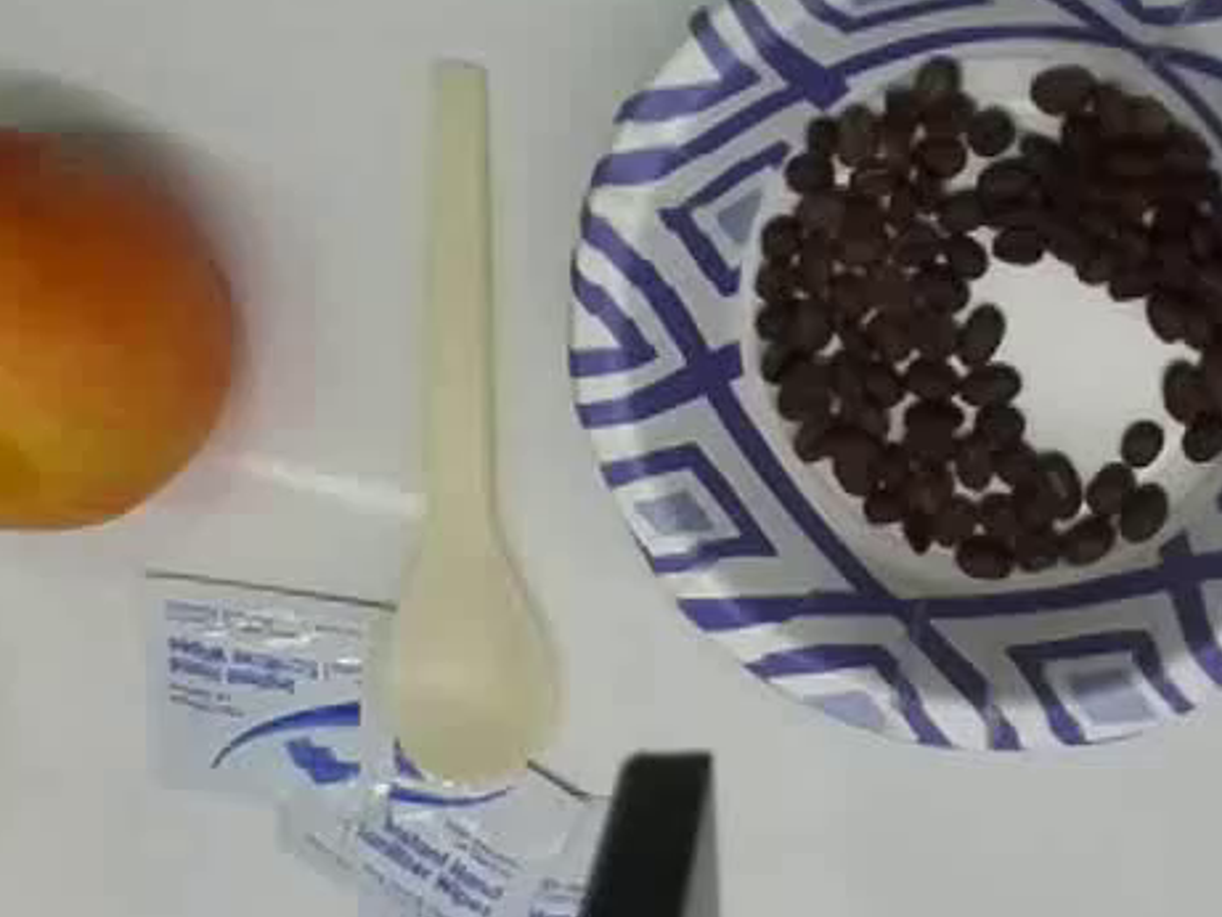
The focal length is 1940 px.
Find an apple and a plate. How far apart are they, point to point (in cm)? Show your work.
Apple: pixel (11, 295), depth: about 34.2 cm
Plate: pixel (1072, 653), depth: about 36.9 cm
Offset in the image plane: about 20.0 cm
Depth offset = 36.9 - 34.2 = 2.7 cm
Total distance = sqrt(offset in the image plane^2 + depth offset^2) = sqrt(20.0^2 + 2.7^2) = 20.2 cm
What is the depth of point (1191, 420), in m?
0.37
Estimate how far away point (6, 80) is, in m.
0.39
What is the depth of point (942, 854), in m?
0.41
